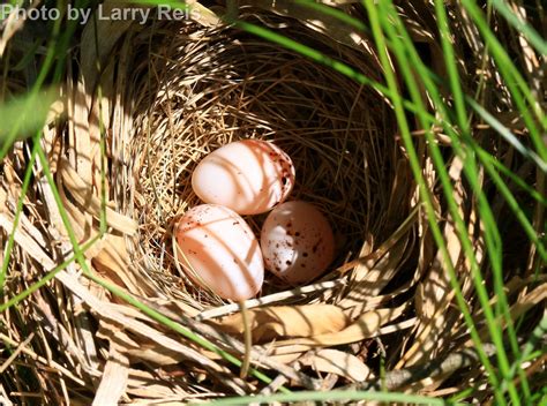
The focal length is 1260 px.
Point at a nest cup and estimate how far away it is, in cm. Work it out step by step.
Pixel: (260, 106)
Edges: (135, 127), (396, 143)
Apparent span = √((396 − 135)² + (143 − 127)²) = 261 px
Real span ≈ 5.4 cm
Depth = focal length × real span / apparent span = 1260 × 5.4 / 261 = 26.1 cm
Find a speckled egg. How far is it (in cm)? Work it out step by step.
Pixel: (245, 177)
Edges: (192, 180), (293, 173)
Apparent span = √((293 − 192)² + (180 − 173)²) = 101 px
Real span ≈ 2.1 cm
Depth = focal length × real span / apparent span = 1260 × 2.1 / 101 = 26.2 cm
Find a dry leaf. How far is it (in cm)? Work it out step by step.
Pixel: (287, 322)
Edges: (217, 325), (349, 318)
Apparent span = √((349 − 217)² + (325 − 318)²) = 132 px
Real span ≈ 2.4 cm
Depth = focal length × real span / apparent span = 1260 × 2.4 / 132 = 22.9 cm
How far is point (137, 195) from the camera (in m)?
0.251
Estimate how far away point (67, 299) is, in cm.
22.3
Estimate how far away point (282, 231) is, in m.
0.254
